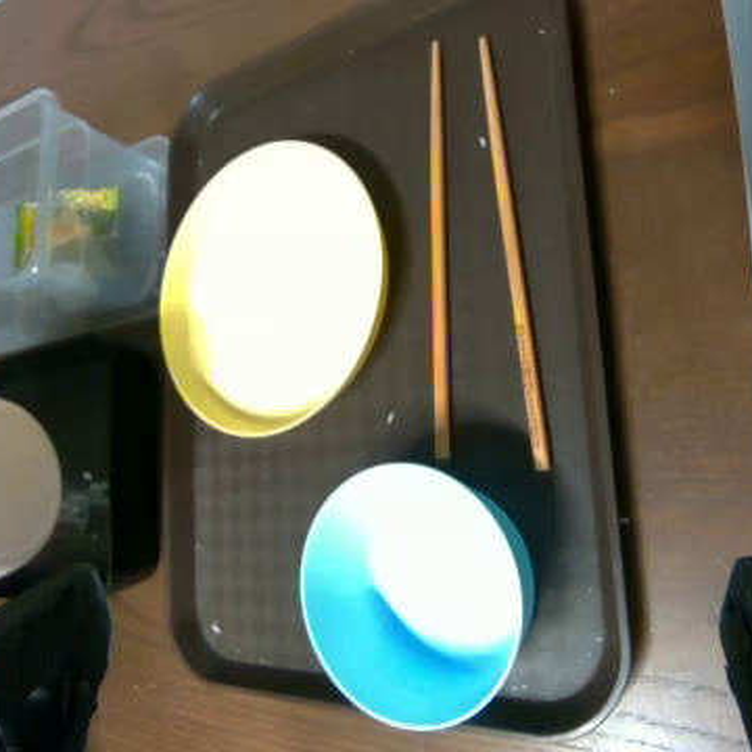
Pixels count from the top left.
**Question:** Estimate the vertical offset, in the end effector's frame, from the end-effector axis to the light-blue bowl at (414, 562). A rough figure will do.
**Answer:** Down: 17cm

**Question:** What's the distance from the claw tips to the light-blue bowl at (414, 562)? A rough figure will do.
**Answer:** About 27cm

